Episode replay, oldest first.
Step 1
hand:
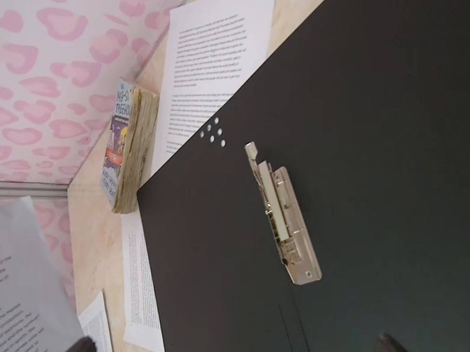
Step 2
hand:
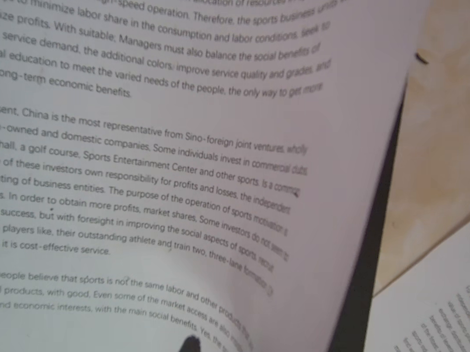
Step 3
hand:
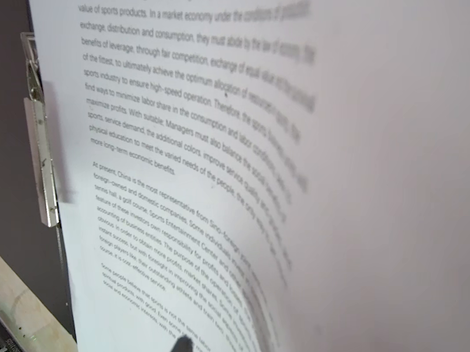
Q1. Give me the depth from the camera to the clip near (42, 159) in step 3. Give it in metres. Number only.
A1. 0.185

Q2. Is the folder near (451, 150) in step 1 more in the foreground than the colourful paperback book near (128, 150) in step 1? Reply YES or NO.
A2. YES

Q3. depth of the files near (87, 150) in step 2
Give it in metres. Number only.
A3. 0.121

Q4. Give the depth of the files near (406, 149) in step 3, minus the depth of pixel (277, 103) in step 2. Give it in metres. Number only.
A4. -0.060

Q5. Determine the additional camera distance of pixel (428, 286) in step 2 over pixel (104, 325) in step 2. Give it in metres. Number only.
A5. 0.028

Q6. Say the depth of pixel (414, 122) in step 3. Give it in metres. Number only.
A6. 0.070

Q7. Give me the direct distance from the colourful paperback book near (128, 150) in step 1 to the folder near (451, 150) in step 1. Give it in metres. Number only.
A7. 0.415

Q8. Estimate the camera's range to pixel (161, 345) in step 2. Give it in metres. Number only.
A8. 0.137

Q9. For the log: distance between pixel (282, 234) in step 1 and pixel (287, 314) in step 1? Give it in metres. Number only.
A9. 0.074

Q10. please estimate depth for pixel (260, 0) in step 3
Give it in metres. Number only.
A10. 0.085

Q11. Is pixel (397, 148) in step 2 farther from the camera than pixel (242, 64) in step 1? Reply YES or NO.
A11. NO

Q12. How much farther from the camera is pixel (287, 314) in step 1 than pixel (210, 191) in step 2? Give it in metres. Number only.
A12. 0.136

